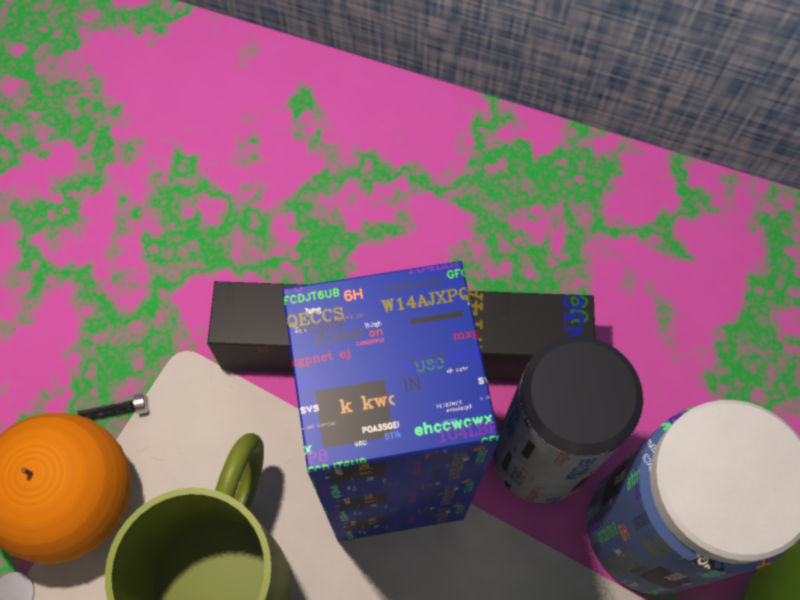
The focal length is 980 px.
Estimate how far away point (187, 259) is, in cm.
58.7
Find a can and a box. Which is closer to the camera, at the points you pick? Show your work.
Can: pixel (566, 418), depth ≈ 41.7 cm
Box: pixel (391, 398), depth ≈ 35.4 cm
Depths: 35.4 < 41.7
Answer: box
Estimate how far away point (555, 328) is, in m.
0.521
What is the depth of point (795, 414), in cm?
55.5
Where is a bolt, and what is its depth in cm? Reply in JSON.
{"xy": [120, 407], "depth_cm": 54.6}
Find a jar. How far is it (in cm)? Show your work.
Location: (700, 499)
Edge pixels: (673, 416), (720, 579)
Span in the image = √((720 − 673)² + (579 − 416)²) = 170 px
Actual span ≈ 7.1 cm
Depth = focal length × actual span / span in the image = 980 × 7.1 / 170 = 40.9 cm
